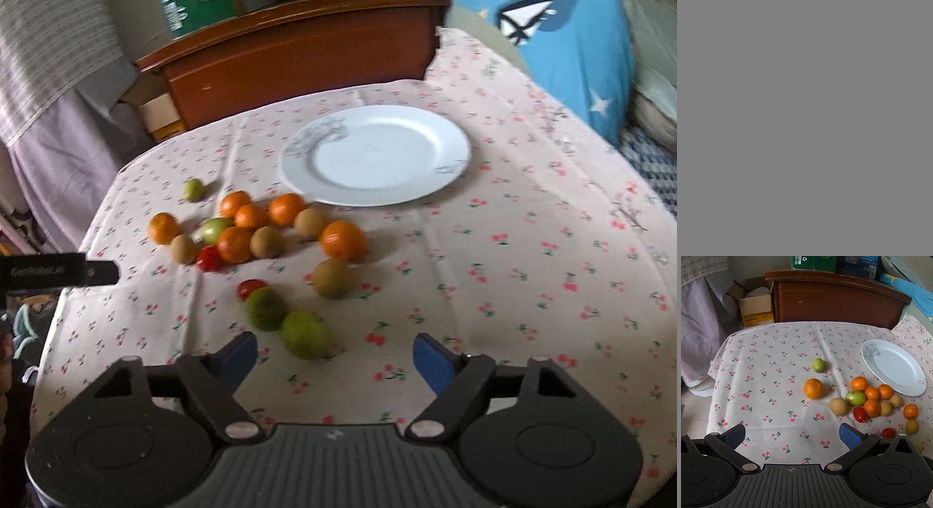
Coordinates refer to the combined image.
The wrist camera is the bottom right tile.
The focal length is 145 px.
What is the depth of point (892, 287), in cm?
34.3
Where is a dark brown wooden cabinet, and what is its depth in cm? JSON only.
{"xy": [831, 302], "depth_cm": 37.0}
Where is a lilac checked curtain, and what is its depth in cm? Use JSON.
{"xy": [682, 337], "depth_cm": 39.4}
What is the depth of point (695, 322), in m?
0.390
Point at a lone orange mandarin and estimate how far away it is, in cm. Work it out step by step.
Pixel: (813, 389)
Endpoints: (810, 378), (816, 399)
Apparent span = sqrt((816 - 810)^2 + (399 - 378)^2) = 22 px
Real span ≈ 3.6 cm
Depth = focal length * real span / apparent span = 145 * 3.6 / 22 = 23.7 cm
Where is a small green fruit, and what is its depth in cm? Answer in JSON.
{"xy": [818, 365], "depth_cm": 28.0}
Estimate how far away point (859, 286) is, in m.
0.308
